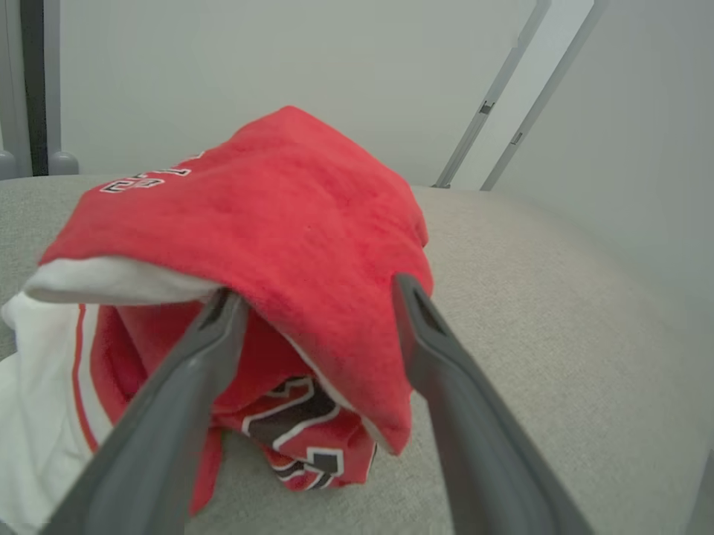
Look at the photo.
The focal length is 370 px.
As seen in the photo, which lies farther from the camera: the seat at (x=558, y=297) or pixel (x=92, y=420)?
seat at (x=558, y=297)

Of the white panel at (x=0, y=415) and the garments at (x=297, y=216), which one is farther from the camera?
white panel

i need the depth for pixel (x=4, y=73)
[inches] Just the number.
16.3

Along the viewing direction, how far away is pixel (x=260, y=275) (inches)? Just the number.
3.8

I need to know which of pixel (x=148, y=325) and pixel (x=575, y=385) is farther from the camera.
pixel (x=575, y=385)

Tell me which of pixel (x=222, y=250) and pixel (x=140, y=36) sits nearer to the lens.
pixel (x=222, y=250)

